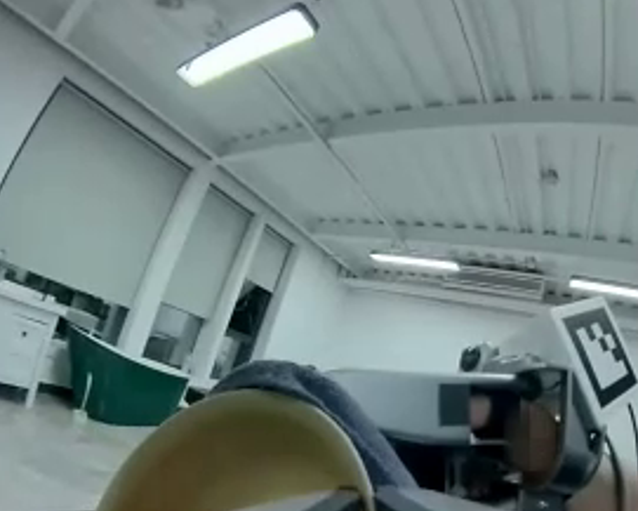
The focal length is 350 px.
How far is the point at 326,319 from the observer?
5.513 meters

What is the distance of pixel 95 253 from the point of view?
3179mm

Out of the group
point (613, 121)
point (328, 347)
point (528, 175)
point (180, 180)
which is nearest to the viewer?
point (613, 121)

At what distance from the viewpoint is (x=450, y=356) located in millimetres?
4488

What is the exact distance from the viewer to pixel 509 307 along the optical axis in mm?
4181

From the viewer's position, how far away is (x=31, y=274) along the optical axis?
8.944 ft

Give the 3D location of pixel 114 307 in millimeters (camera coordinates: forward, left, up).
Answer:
(3369, 2079, -467)

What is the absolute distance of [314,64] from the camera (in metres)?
2.439

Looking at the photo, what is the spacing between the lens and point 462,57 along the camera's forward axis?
76.42 inches

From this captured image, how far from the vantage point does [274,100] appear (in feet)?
9.738

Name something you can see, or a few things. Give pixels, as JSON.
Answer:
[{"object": "tan bowl", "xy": [234, 460]}]

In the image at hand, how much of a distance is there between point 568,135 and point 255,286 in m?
3.946

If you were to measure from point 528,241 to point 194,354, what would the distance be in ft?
12.992

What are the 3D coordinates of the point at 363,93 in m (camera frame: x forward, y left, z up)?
(2.543, -0.307, 1.194)

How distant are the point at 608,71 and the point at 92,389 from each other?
159.72 inches

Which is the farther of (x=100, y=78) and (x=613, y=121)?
(x=100, y=78)

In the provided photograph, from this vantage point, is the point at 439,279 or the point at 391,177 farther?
the point at 439,279

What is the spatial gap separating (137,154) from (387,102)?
245.8cm
